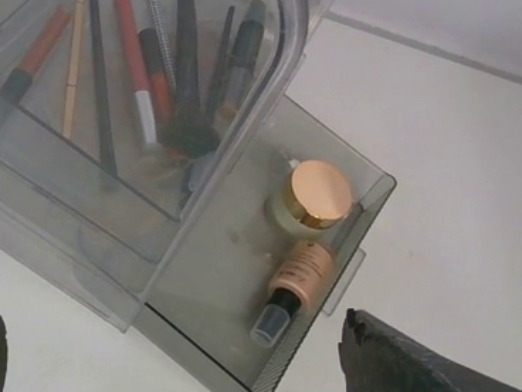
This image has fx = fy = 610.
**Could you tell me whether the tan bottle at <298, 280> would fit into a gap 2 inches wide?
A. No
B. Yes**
B. Yes

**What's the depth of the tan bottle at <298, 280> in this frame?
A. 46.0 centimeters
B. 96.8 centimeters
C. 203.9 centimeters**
A. 46.0 centimeters

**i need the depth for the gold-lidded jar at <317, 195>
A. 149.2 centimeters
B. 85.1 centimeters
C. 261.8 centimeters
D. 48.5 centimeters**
D. 48.5 centimeters

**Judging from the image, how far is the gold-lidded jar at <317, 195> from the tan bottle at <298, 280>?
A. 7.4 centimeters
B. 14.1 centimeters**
A. 7.4 centimeters

